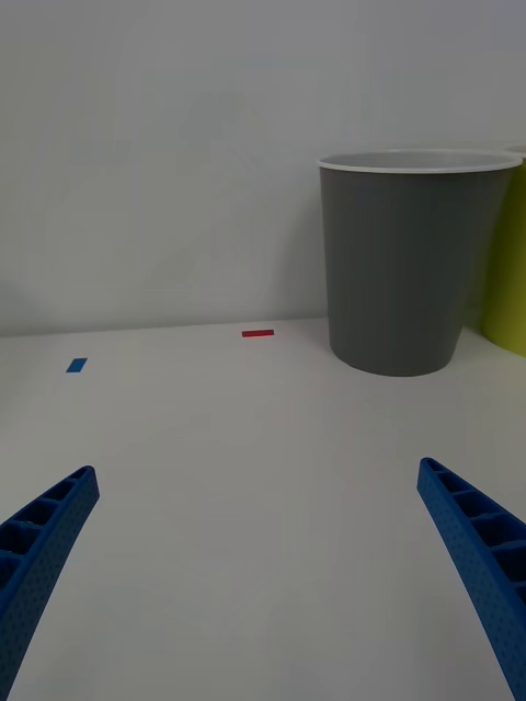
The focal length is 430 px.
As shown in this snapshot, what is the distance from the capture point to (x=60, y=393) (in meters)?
0.50

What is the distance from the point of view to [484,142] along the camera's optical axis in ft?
1.83

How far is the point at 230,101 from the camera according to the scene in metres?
0.53

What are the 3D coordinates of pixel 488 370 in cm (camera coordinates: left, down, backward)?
(-27.0, 2.1, -51.1)

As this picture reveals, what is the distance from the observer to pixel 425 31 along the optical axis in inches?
19.72

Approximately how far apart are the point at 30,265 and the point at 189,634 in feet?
1.76

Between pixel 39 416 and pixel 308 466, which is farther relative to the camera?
pixel 39 416

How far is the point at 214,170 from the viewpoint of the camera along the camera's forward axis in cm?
56.1

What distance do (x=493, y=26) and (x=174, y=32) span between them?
37.3 centimetres

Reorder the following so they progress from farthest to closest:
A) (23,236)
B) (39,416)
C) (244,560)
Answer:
(23,236) > (39,416) > (244,560)

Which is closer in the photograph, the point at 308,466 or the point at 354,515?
the point at 354,515

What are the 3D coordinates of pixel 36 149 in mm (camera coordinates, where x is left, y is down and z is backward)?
(284, -257, -540)

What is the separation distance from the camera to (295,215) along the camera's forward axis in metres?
0.59

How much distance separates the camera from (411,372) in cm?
50.3

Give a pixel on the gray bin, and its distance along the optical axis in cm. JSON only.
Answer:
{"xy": [410, 269], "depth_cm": 43.5}

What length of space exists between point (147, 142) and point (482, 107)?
427 mm

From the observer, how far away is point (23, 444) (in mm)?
426

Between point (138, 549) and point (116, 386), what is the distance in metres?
0.24
